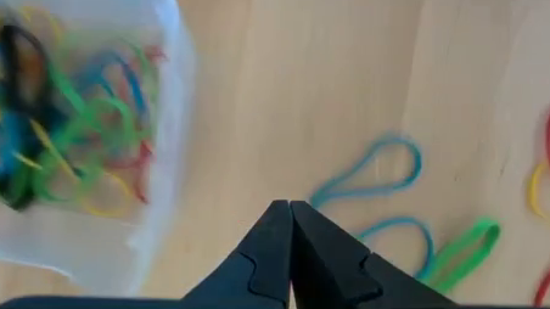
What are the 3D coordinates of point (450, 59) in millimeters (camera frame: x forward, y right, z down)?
(221, 94, -52)

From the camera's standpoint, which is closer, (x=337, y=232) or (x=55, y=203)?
(x=337, y=232)

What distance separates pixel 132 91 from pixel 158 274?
0.356ft

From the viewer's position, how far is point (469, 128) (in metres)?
0.22

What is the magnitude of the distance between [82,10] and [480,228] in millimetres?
256

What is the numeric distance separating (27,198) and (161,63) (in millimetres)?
107

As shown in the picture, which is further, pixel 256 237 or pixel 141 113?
pixel 141 113

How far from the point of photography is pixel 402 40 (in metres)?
0.22

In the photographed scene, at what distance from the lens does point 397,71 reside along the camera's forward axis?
0.22 meters

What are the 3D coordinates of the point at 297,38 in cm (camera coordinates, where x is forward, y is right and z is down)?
(21.9, 1.2, -6.4)

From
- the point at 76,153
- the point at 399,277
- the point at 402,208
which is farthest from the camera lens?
the point at 402,208

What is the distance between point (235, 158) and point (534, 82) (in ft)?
0.55

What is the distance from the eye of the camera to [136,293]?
23.2 cm

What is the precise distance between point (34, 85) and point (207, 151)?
0.10 meters

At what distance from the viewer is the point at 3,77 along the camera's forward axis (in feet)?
0.64

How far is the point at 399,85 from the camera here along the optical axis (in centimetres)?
22.2

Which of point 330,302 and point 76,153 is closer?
point 330,302

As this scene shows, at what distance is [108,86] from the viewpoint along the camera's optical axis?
212 millimetres

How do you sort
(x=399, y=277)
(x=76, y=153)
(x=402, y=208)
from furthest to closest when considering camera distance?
(x=402, y=208)
(x=76, y=153)
(x=399, y=277)

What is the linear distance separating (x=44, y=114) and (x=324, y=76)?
15.3 cm

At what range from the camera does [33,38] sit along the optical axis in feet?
0.67

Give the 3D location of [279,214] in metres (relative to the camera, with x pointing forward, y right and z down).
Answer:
(0.095, 0.001, 0.014)

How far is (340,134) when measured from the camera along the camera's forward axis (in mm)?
224
